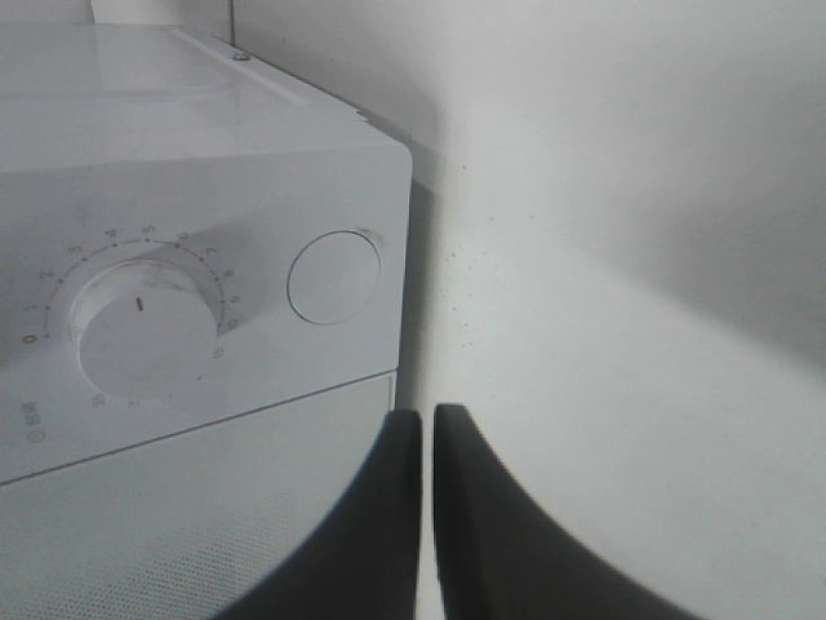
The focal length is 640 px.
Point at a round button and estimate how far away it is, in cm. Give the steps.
Location: (142, 322)
Endpoints: (111, 269), (172, 392)
Size in the image = √((172 - 111)² + (392 - 269)²) = 137 px
Physical size ≈ 3.9 cm
Depth = focal length · physical size / size in the image = 640 · 3.9 / 137 = 18.2 cm
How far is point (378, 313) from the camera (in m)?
0.237
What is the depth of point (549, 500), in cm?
20.3
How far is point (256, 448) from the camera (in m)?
0.237
